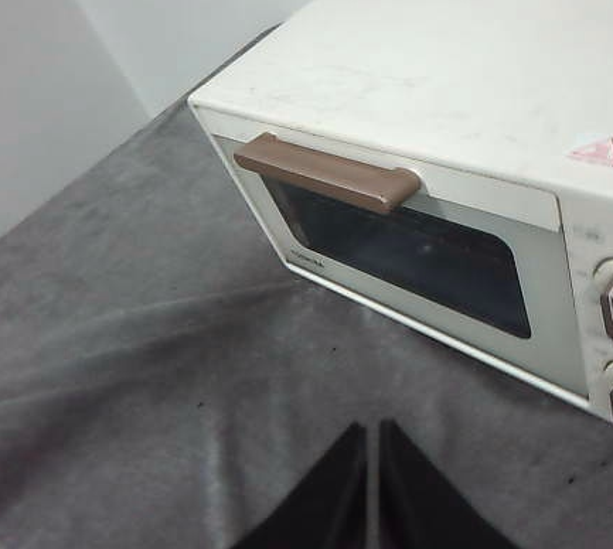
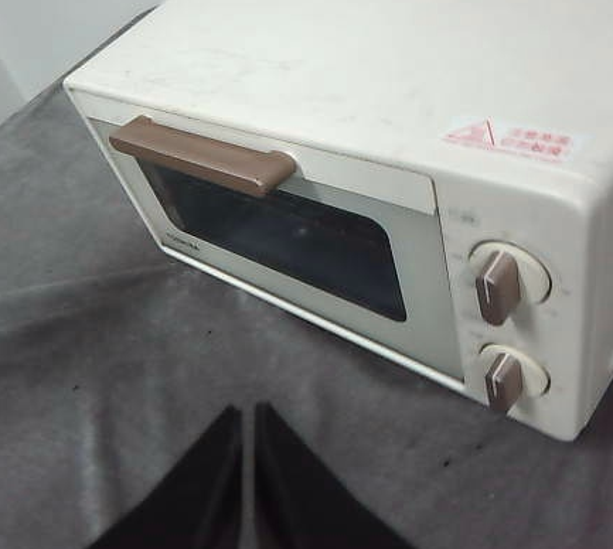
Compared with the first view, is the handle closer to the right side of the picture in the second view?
No
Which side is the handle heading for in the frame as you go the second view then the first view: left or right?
Right
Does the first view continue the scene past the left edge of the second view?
Yes
